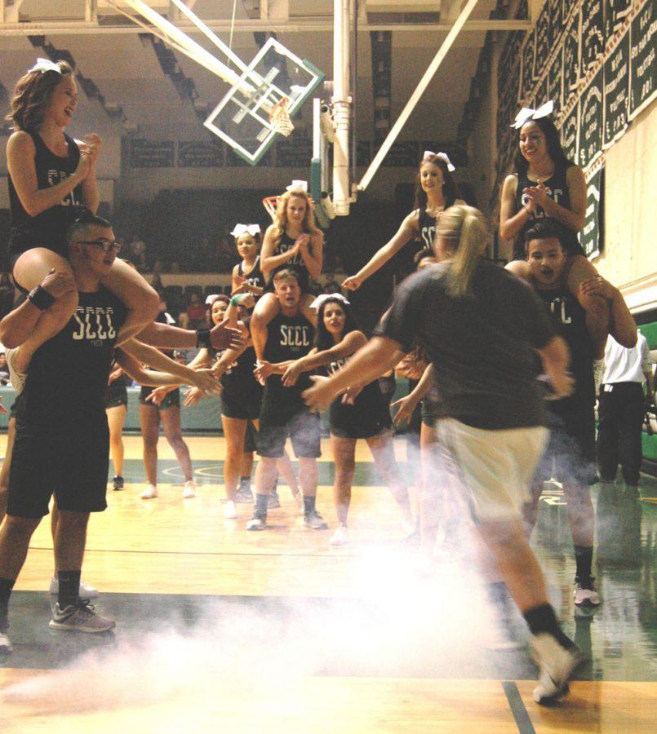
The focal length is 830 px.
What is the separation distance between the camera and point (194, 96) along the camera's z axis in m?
19.6

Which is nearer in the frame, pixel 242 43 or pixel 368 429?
pixel 368 429

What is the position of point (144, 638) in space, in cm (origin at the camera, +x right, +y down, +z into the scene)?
(-69, 101, 311)

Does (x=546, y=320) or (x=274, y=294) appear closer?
(x=546, y=320)

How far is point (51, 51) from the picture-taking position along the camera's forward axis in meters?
16.5

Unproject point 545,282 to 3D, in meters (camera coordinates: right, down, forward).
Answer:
(0.94, -0.37, 3.61)

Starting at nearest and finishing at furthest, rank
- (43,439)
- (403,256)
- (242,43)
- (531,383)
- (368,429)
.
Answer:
(531,383), (43,439), (368,429), (242,43), (403,256)

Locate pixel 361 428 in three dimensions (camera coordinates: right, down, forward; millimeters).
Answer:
(200, 369, 4988)

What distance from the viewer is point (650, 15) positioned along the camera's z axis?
6.92 meters

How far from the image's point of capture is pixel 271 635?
314 cm

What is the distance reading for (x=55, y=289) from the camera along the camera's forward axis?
2.82 metres

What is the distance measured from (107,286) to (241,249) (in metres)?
3.70

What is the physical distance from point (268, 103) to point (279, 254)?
5.46m

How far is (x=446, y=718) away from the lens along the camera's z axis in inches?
95.0

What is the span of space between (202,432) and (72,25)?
21.2 feet

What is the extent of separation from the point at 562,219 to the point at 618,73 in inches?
193

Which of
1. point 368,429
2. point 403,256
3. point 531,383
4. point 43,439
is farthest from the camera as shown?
point 403,256

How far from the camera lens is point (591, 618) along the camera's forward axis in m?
3.44

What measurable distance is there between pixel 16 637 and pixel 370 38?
14.1 metres

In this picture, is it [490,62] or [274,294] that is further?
[490,62]

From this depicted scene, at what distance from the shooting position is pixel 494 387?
2520mm

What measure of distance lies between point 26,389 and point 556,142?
105 inches

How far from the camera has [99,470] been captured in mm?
3182
